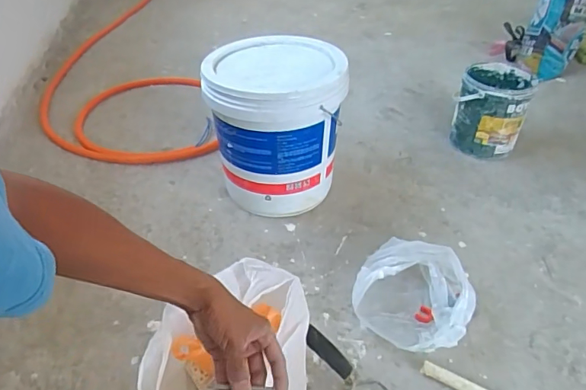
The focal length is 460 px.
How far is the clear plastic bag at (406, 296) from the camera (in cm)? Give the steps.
Opposite edges: (351, 295), (476, 295)
Physical size ~ 22.3 cm
Size in the image = 476 - 351 = 125 px
Depth = focal length * physical size / size in the image = 460 * 22.3 / 125 = 82.1 cm
